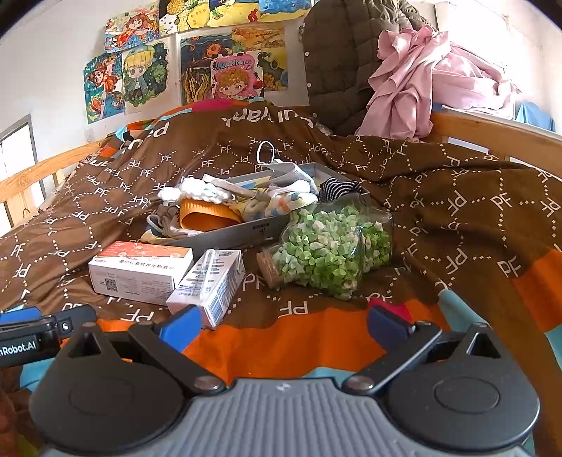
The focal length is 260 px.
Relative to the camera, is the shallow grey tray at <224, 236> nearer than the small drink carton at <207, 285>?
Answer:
No.
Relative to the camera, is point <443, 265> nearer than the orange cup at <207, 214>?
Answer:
Yes.
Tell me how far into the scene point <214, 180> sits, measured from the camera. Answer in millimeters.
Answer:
405 millimeters.
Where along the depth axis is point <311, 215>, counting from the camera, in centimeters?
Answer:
34.2 centimeters.
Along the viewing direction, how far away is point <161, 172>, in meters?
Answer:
0.632 meters.
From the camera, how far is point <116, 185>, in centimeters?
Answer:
55.3 centimeters.
